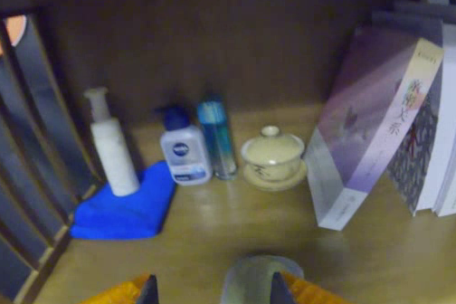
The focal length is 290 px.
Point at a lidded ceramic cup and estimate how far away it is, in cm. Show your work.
Position in the image: (274, 153)
Endpoints: (242, 160), (301, 156)
Size in pixels = sqrt((301 - 242)**2 + (160 - 156)**2) = 59 px
True size ~ 7.7 cm
Depth = focal length * true size / size in pixels = 290 * 7.7 / 59 = 37.8 cm
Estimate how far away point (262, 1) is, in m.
0.313
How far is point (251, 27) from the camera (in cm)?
33.7
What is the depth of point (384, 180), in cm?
36.0
